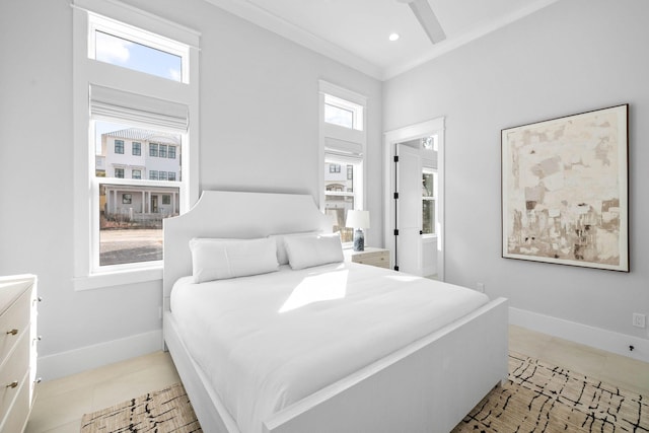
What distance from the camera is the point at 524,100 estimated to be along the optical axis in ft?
10.00

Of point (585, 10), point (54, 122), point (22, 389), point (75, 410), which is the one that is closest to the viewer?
point (22, 389)

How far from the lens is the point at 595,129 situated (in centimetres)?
258

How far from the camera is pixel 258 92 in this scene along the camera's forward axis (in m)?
3.18

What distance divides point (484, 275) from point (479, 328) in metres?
1.90

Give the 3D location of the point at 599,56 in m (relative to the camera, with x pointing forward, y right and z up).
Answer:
(2.60, 2.39, 1.39)

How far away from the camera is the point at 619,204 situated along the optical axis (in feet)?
8.10

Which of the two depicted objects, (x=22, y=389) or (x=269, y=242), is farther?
(x=269, y=242)

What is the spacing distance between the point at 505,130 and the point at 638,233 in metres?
1.43

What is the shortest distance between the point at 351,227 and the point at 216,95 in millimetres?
2184

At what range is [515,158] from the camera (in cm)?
308

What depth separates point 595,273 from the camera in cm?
265

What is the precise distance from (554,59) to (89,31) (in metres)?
4.07

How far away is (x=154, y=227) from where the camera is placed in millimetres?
2734

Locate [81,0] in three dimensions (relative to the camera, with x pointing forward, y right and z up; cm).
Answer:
(224, -181, 161)

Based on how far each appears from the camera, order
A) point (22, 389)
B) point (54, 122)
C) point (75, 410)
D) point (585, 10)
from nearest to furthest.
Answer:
point (22, 389) < point (75, 410) < point (54, 122) < point (585, 10)

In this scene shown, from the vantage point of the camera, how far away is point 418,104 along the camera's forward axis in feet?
13.3

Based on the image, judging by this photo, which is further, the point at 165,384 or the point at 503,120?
the point at 503,120

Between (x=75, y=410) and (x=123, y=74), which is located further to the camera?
(x=123, y=74)

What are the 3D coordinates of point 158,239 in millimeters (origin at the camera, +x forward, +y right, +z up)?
(2760, -1528, -215)

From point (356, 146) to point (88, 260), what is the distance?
3.21 metres

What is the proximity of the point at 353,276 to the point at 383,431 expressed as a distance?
1.33 meters

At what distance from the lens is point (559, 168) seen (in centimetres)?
279
